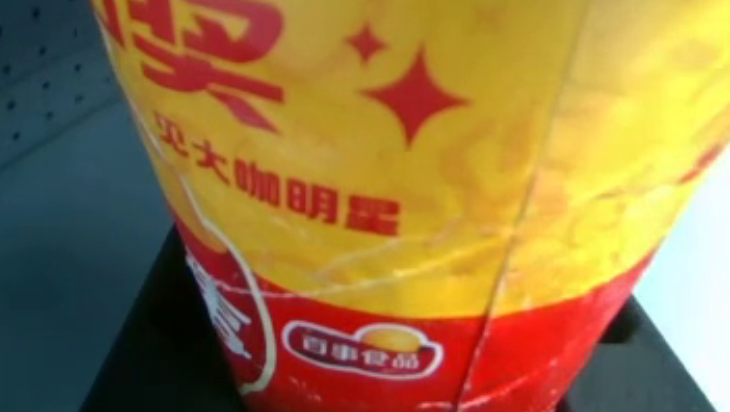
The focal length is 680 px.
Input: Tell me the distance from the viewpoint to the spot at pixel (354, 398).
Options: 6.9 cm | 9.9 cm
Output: 6.9 cm
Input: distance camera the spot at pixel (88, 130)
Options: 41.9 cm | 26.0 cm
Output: 41.9 cm
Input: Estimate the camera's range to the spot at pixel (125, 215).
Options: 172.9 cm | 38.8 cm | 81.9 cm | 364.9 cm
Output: 38.8 cm
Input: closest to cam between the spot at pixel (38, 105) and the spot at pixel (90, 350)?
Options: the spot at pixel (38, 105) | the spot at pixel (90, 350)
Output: the spot at pixel (90, 350)
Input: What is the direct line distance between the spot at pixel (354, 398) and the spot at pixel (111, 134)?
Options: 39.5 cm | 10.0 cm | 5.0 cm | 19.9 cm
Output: 39.5 cm
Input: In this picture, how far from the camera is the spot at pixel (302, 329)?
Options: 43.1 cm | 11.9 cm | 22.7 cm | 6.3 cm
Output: 6.3 cm
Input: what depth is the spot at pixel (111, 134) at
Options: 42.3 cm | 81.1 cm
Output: 42.3 cm
